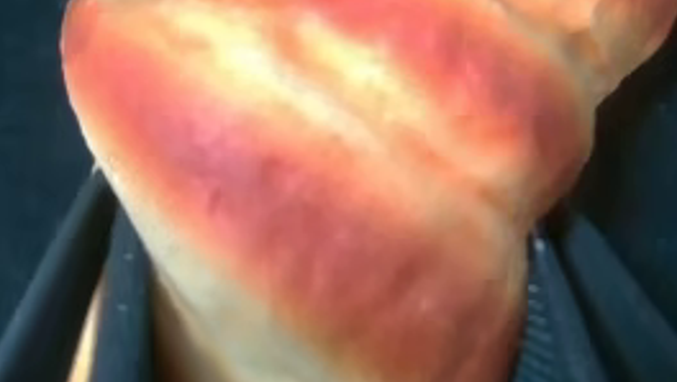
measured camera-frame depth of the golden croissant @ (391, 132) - 9.9 cm.
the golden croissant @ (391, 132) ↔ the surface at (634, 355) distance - 3.7 cm.
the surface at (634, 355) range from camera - 9.6 cm.
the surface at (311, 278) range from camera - 9.5 cm.
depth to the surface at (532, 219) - 10.9 cm.
